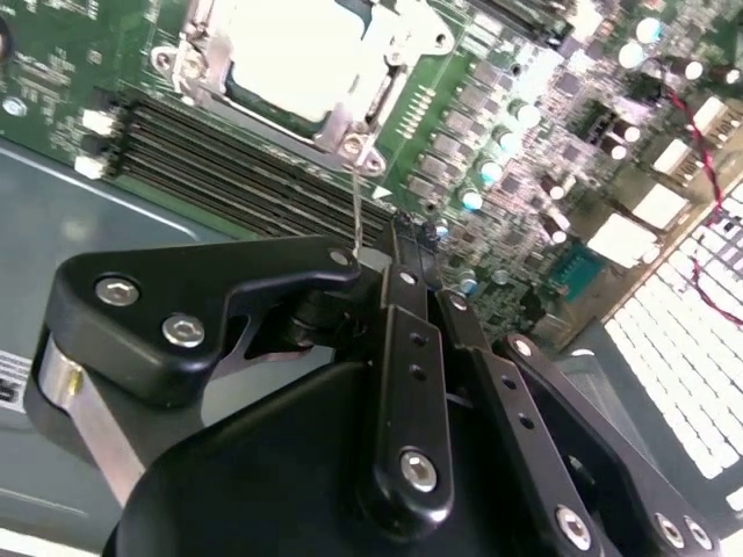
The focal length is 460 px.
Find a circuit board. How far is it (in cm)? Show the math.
Location: (519, 130)
Opposite edges: (83, 172), (698, 172)
Apparent span = 698 - 83 = 615 px
Physical span ≈ 25.0 cm
Depth = focal length * physical span / apparent span = 460 * 25.0 / 615 = 18.7 cm
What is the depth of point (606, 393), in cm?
17.5
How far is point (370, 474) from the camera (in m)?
0.061
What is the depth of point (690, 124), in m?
0.176
